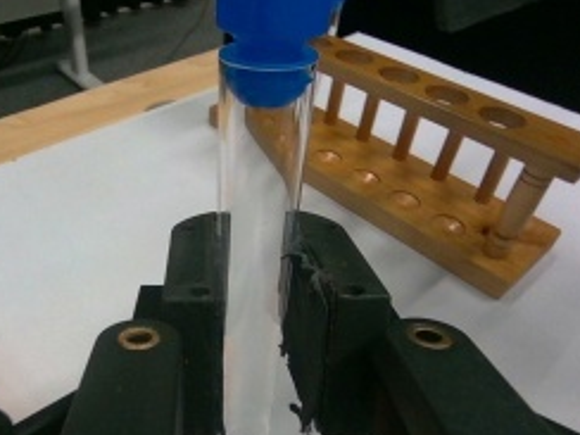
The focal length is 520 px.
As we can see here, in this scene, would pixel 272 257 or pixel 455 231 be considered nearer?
pixel 272 257

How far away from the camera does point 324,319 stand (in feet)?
0.254

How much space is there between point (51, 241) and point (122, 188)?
2.50 inches

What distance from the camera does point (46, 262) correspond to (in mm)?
269

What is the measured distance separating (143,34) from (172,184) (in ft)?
6.623

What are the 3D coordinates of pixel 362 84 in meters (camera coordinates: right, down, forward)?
(0.039, -0.074, 0.303)

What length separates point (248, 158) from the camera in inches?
2.67

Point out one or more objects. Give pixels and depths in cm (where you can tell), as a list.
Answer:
- capped tube (260,215): 7.2 cm
- wooden stand (436,158)
- test tube (255,250): 7.6 cm

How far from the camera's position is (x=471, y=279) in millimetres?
302

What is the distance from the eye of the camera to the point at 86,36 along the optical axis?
2.057m

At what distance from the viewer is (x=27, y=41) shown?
1.952m

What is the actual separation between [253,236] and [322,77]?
1.435ft

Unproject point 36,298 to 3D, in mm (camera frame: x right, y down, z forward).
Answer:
(-131, 42, 250)

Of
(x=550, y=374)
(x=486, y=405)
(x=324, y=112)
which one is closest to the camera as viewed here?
(x=486, y=405)

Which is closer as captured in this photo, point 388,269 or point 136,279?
point 136,279

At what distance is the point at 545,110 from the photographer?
1.593ft

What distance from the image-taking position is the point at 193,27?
7.383ft

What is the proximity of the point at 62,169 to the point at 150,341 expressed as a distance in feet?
1.004
